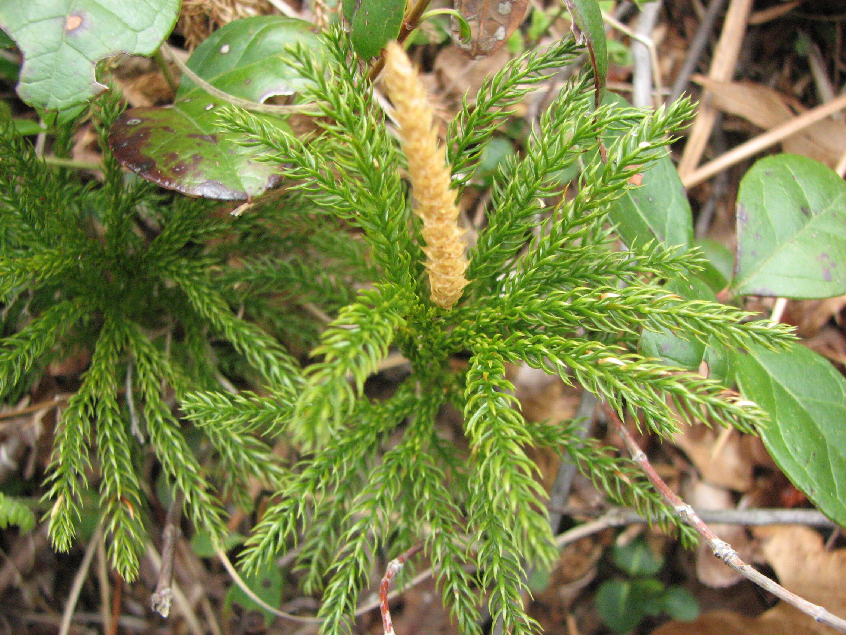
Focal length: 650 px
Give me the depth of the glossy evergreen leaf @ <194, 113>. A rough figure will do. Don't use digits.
Thirteen centimetres.

